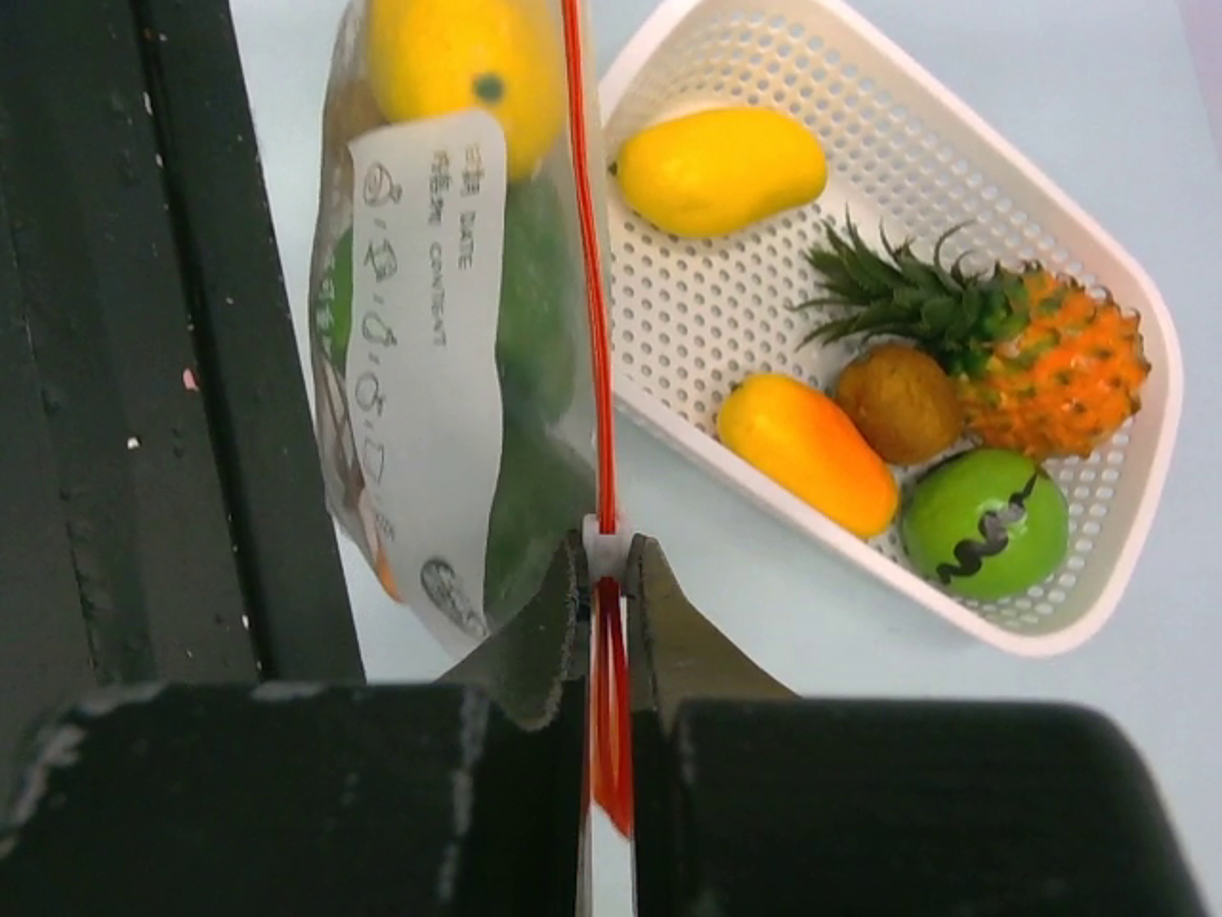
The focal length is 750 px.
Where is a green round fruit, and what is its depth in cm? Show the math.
Location: (986, 516)
Endpoints: (905, 547), (1064, 501)
Apparent size = √((1064 - 905)² + (547 - 501)²) = 166 px
Real size ≈ 8.2 cm
Depth = focal length · real size / apparent size = 750 · 8.2 / 166 = 37.0 cm
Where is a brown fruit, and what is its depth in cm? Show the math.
Location: (892, 390)
Endpoints: (865, 354), (940, 451)
Apparent size = √((940 - 865)² + (451 - 354)²) = 123 px
Real size ≈ 6.4 cm
Depth = focal length · real size / apparent size = 750 · 6.4 / 123 = 39.0 cm
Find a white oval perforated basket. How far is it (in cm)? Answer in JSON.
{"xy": [701, 319], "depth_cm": 41.5}
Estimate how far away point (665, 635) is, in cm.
9.3
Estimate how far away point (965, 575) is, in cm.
38.6
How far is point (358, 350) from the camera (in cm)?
19.2
